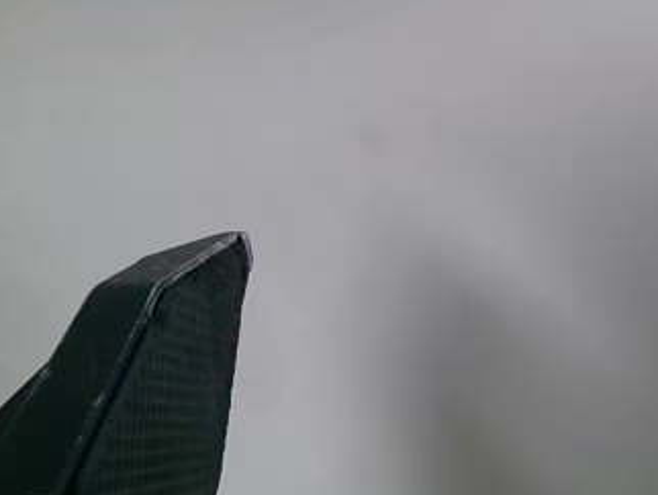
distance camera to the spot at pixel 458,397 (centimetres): 14.9
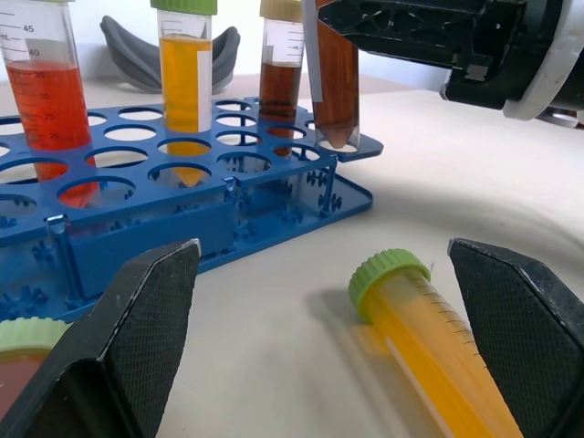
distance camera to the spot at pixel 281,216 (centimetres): 23.1
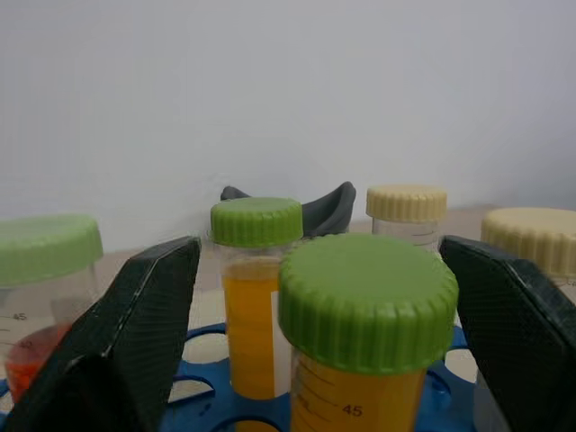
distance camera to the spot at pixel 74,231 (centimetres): 11.5
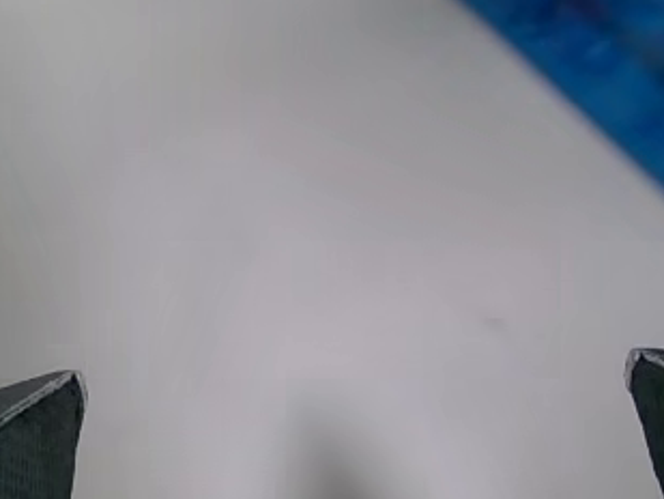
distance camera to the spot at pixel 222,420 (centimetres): 17.4
